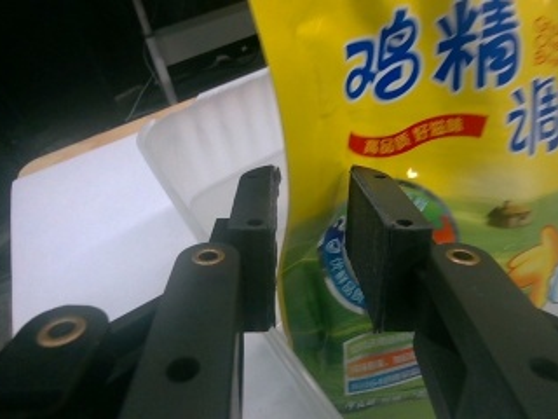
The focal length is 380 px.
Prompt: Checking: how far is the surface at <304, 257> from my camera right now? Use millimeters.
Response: 104

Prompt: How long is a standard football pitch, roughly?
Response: A standard football pitch is roughly 105 metres long.

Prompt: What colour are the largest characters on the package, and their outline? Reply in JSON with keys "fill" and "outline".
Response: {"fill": "blue", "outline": "white"}

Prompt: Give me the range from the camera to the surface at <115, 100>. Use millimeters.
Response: 1637

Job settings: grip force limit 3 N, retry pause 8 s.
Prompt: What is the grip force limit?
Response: The grip force limit is 3 N.

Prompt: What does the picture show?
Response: A black two-fingered gripper is in front of a yellow and green package with Chinese writing, with a white plastic tray and a white tabletop behind it.

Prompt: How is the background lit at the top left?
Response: The top left background is dark and dim.

